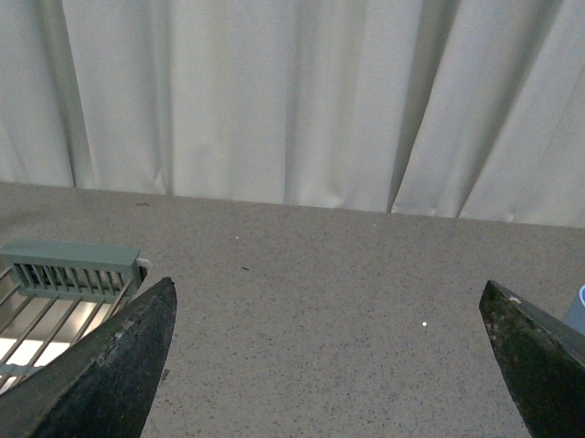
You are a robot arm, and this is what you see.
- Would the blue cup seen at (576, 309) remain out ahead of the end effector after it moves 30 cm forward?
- No
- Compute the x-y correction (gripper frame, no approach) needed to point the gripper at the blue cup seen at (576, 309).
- Right 290 mm, down 197 mm
